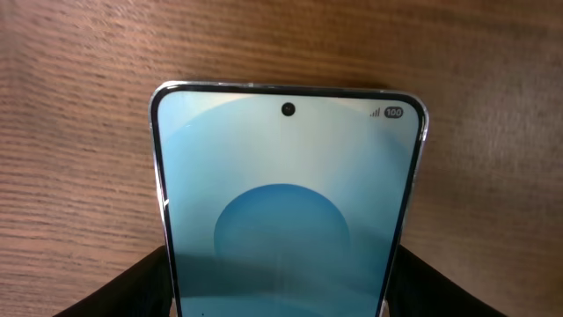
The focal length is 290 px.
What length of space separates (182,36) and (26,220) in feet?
0.264

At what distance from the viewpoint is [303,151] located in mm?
69

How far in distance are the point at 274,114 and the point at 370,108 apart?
22 mm

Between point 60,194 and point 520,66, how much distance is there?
0.461ft

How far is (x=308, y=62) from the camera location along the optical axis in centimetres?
7.6

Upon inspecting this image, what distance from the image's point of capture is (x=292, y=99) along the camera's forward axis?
0.213ft

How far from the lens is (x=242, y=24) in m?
0.073

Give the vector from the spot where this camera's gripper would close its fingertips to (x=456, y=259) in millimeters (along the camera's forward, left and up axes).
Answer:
(4, -63, -2)

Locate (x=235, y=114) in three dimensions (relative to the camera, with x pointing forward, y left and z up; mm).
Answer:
(66, 11, 10)

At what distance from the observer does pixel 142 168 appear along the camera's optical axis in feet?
0.284

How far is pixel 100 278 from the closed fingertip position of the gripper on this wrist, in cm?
6.5

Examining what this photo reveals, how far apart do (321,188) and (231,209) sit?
24 mm

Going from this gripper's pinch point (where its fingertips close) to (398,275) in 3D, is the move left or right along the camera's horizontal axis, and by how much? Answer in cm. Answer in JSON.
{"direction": "right", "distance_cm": 3.4}

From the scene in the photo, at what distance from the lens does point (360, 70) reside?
0.252ft

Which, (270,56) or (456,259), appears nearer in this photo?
(270,56)

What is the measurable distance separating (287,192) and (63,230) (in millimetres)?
79

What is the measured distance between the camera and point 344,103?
65mm

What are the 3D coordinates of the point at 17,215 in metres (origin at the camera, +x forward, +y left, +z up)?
(0.092, 0.087, -0.018)

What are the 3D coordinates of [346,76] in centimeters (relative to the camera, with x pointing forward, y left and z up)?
(7.7, -1.7, 2.3)

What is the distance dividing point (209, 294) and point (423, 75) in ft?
0.287

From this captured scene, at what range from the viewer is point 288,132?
0.220 ft

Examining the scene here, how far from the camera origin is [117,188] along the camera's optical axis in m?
0.089

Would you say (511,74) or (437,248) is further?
(437,248)

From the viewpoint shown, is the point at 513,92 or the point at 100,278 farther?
the point at 100,278
